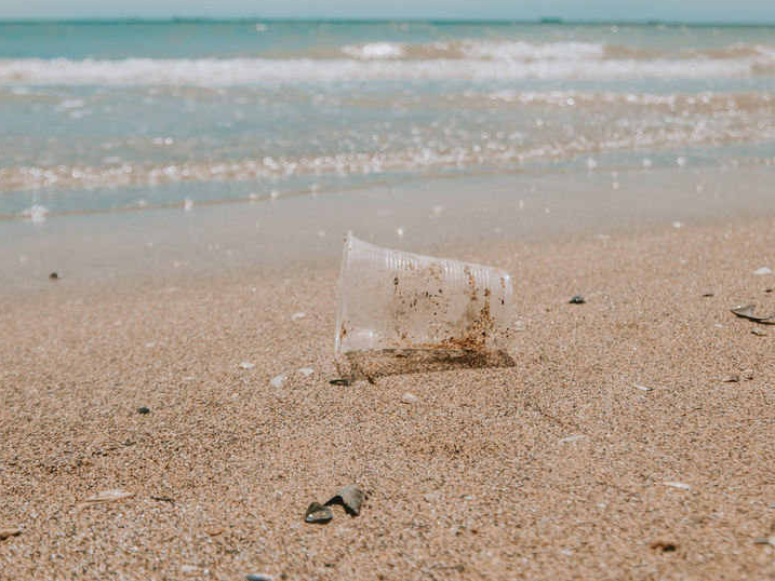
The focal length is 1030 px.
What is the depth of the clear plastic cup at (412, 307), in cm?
54.6
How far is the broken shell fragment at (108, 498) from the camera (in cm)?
43.1
